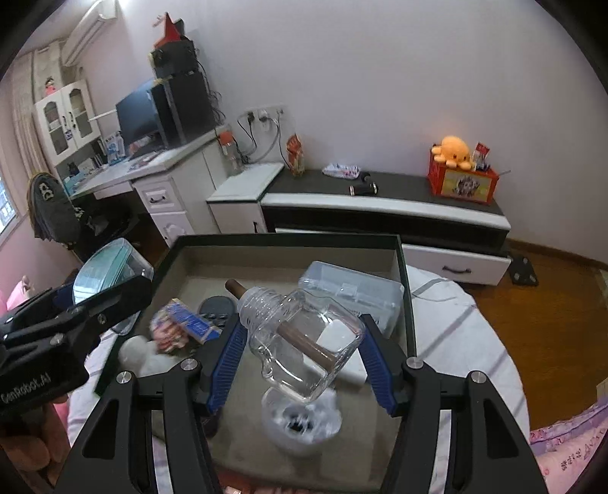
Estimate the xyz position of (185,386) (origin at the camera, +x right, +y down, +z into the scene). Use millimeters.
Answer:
(-38, 42, 63)

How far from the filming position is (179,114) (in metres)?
0.85

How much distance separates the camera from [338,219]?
1009 mm

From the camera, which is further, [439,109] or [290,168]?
[290,168]

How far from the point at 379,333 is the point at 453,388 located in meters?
0.04

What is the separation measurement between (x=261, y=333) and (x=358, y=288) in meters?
0.10

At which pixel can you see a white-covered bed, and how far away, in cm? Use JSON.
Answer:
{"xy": [456, 323], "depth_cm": 20.4}

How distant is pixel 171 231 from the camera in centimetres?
112.4

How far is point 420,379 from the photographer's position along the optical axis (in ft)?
0.22

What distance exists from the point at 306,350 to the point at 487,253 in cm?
112.3

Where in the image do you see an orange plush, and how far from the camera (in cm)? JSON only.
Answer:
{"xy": [453, 149], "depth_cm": 76.5}

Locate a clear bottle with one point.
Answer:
(304, 342)

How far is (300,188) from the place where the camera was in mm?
1100

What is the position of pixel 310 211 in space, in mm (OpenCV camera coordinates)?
(48, -215, 1026)

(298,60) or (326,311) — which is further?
(298,60)

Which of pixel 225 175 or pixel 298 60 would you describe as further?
pixel 225 175

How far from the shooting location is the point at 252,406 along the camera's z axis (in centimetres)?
18.0

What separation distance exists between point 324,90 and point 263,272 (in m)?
1.06

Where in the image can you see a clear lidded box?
(353,292)

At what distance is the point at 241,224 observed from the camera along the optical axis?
1184 mm

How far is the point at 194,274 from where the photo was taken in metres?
0.31

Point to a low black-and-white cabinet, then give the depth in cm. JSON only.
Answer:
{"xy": [380, 212], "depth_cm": 91.0}

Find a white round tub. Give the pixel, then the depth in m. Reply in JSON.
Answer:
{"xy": [300, 421], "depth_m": 0.130}
